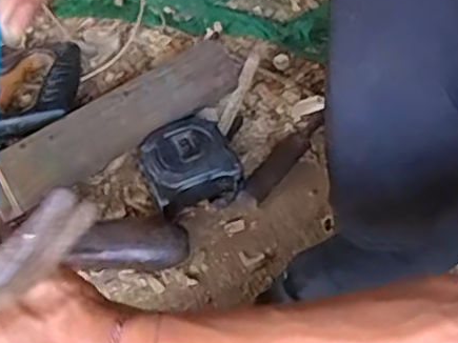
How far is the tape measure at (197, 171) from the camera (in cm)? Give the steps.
Opposite edges: (146, 185), (231, 147)
Physical size ≈ 8.7 cm
Apparent size = √((231 - 146)² + (185 - 147)²) = 93 px
Focal length ≈ 670 px
Distance = focal length × physical size / apparent size = 670 × 8.7 / 93 = 62.7 cm
